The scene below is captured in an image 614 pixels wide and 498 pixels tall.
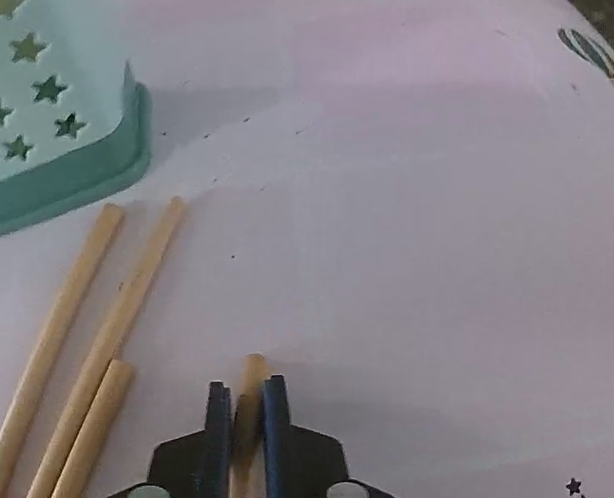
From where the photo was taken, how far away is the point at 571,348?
122 mm

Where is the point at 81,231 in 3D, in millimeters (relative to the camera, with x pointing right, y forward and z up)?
(-74, 158, 7)

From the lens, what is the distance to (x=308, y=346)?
0.130m

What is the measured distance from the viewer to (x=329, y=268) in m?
0.142

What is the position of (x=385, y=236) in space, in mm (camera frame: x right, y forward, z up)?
(22, 146, 4)

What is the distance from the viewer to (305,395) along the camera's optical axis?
0.404 ft

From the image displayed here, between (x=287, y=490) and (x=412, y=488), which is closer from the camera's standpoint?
(x=287, y=490)

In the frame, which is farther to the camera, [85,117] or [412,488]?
[85,117]

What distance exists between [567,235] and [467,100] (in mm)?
63

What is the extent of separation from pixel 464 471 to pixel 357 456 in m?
0.026

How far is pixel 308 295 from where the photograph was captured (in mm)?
138

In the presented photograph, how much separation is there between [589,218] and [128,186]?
15.2cm

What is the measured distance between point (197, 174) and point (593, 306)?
130 mm

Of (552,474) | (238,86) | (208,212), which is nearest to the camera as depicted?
(552,474)

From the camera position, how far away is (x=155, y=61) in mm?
208

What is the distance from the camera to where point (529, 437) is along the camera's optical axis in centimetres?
11.0

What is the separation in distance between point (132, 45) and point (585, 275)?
0.211m

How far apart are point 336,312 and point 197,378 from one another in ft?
0.134

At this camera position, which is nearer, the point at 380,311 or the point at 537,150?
the point at 380,311

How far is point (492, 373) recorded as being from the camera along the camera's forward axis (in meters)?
0.121

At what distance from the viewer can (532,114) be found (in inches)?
6.63

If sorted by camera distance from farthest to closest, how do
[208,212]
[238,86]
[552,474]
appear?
[238,86], [208,212], [552,474]

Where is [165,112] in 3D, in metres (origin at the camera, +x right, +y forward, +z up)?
(-0.053, 0.187, 0.053)
